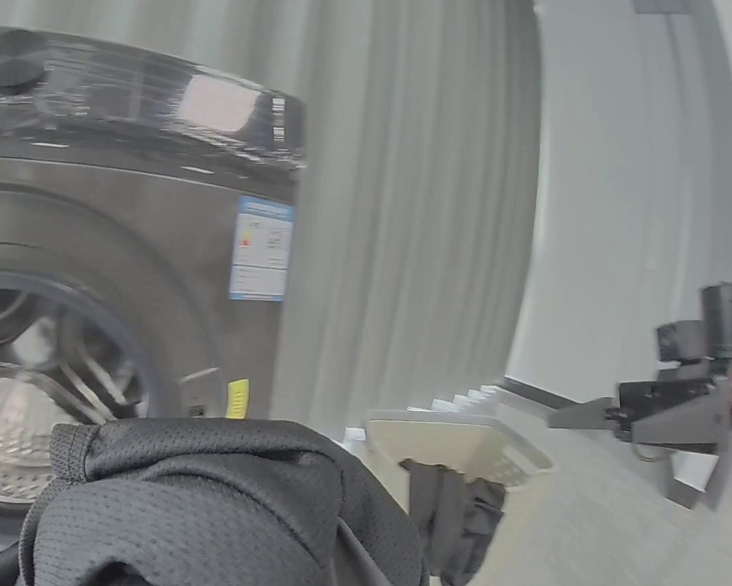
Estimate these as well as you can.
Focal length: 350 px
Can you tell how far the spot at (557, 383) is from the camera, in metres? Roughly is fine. Approximately 2.2m
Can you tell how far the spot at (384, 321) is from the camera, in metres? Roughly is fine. Approximately 1.3m
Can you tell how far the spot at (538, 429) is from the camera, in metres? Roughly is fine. Approximately 1.7m
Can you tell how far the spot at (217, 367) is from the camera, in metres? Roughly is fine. Approximately 0.3m
